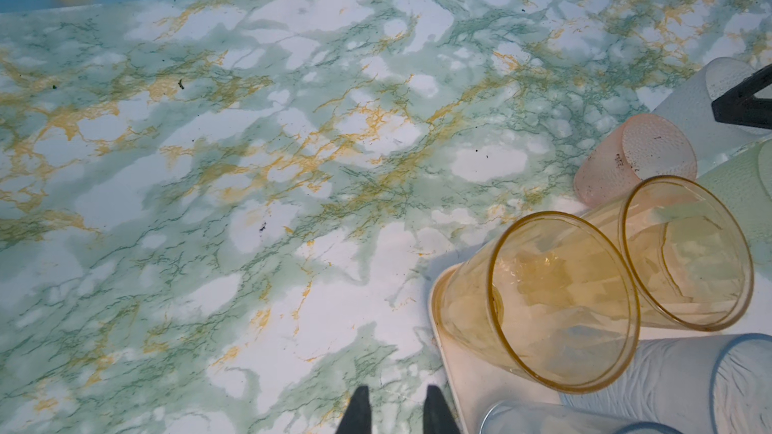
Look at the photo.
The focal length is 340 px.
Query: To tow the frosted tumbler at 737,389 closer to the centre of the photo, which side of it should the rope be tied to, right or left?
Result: left
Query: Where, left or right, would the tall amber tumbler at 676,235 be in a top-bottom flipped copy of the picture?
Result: right
